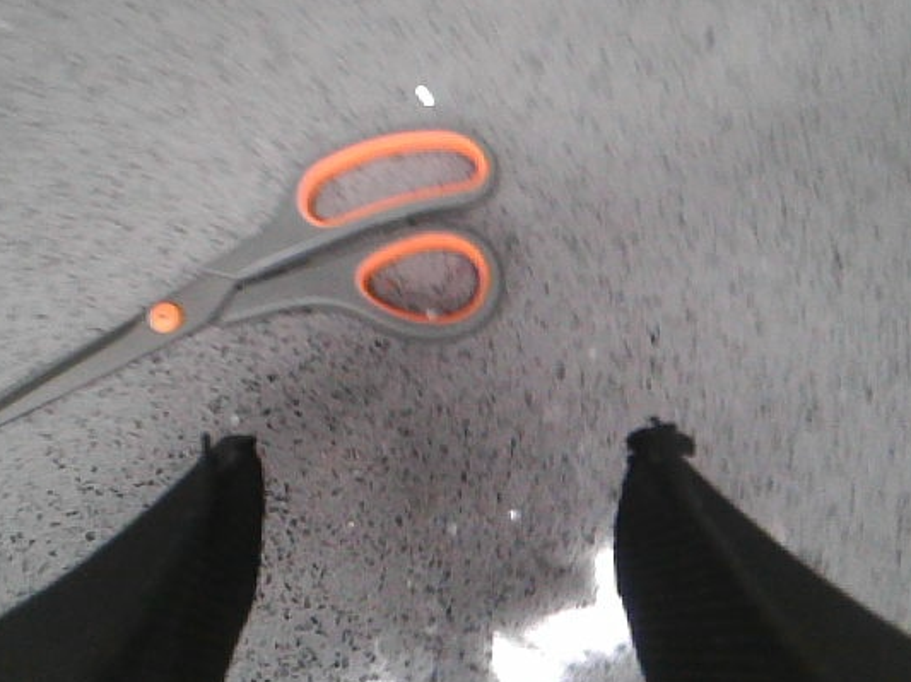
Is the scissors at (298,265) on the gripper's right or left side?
left
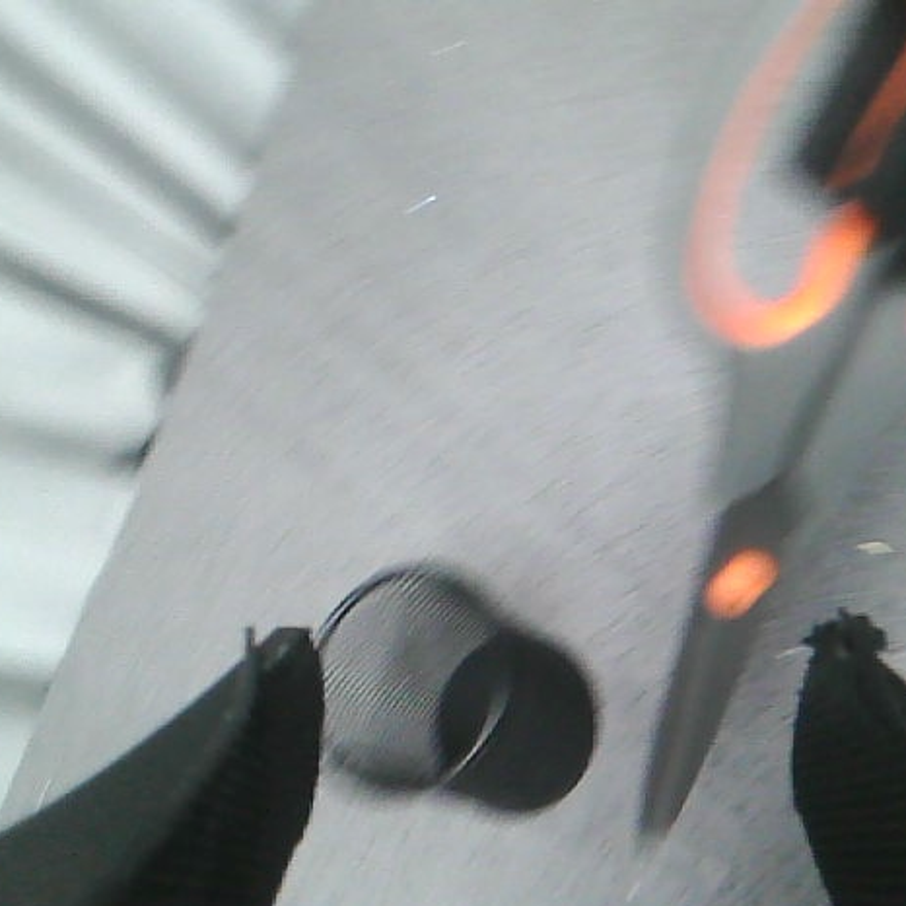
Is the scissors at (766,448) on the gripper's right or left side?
right
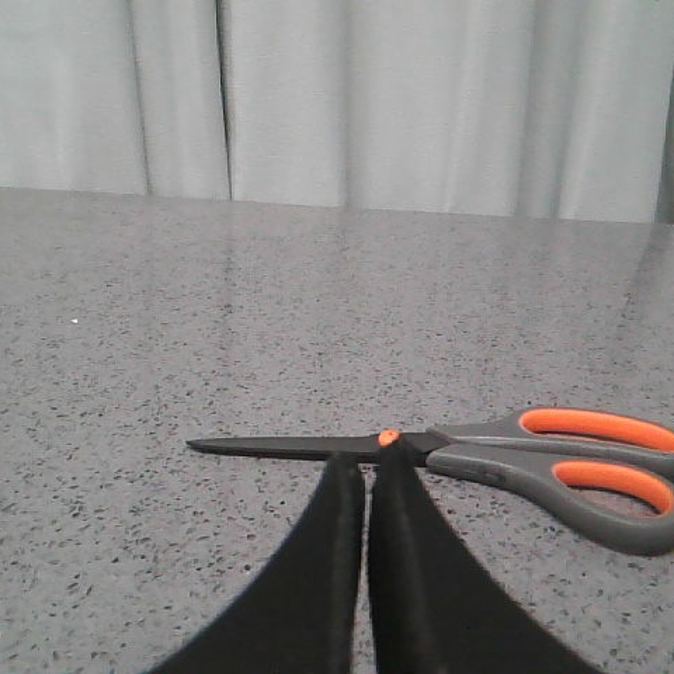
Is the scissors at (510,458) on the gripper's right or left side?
right
